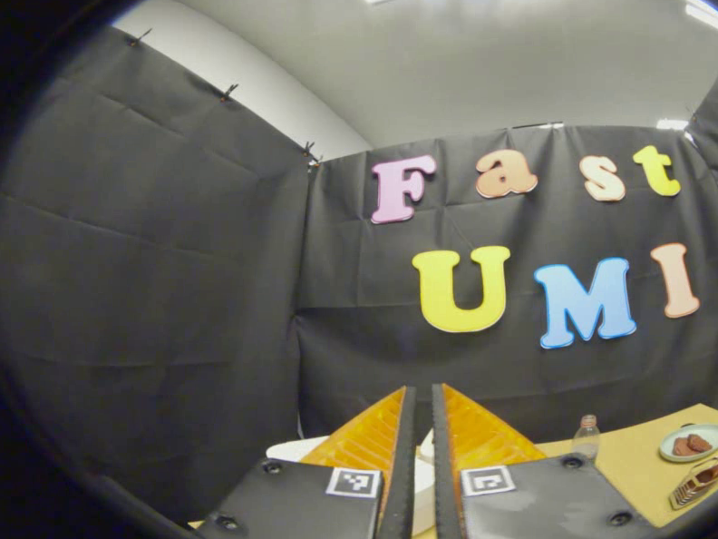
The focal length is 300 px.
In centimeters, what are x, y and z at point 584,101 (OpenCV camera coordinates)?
(177.0, -161.9, 145.4)

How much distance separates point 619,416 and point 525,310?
0.566 m

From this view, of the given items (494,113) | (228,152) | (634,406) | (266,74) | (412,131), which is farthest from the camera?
(412,131)

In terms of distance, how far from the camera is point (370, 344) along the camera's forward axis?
105.9cm

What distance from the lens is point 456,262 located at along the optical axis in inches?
38.80

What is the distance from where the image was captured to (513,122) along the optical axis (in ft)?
6.863

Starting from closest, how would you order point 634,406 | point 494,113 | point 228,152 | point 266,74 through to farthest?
point 634,406 < point 228,152 < point 266,74 < point 494,113

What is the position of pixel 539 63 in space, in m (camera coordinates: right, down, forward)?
(1.214, -1.741, 1.288)

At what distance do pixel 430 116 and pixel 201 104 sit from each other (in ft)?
7.135

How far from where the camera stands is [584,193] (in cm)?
80.4

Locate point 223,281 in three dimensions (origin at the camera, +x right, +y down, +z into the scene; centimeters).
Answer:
(-50.1, 5.3, 98.2)

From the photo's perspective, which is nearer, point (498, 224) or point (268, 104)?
point (498, 224)

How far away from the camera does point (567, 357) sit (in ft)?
2.347

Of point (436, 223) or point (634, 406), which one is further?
point (436, 223)

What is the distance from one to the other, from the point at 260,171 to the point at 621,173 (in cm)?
153.5

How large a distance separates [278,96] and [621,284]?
259.1 centimetres

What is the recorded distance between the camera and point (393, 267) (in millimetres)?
1104

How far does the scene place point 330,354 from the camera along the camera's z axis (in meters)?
1.120

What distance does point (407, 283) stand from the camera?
1058 mm

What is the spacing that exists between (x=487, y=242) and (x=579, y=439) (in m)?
0.787

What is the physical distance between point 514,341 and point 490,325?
0.105 metres

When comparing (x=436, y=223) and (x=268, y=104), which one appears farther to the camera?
(x=268, y=104)

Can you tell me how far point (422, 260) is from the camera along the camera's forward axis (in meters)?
1.050
